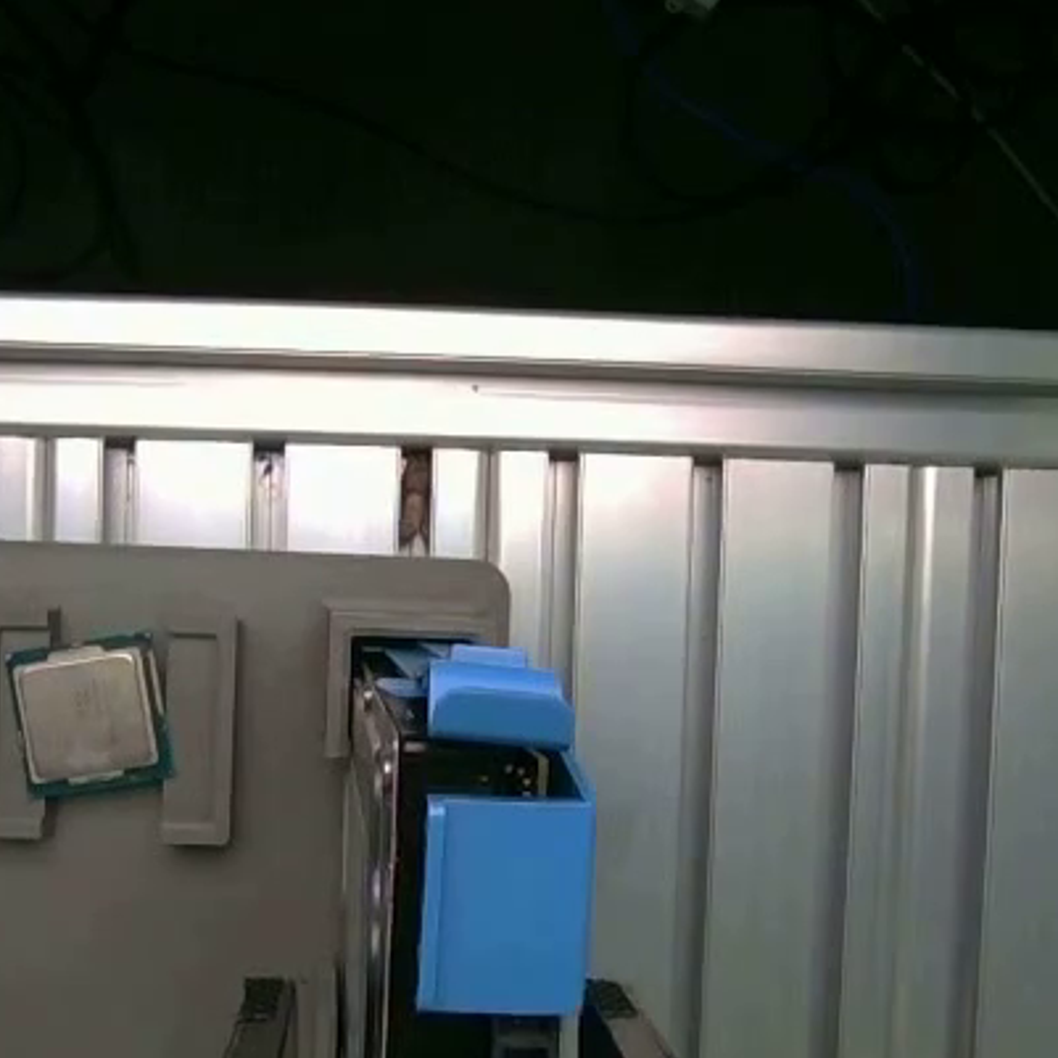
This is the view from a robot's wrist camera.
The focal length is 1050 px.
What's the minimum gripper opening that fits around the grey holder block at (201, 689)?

1.6 centimetres or so.

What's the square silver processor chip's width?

Approximately 3.3 centimetres.

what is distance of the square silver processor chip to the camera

Depth: 26.1 centimetres.

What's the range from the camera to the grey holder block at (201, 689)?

Roughly 26.8 centimetres.

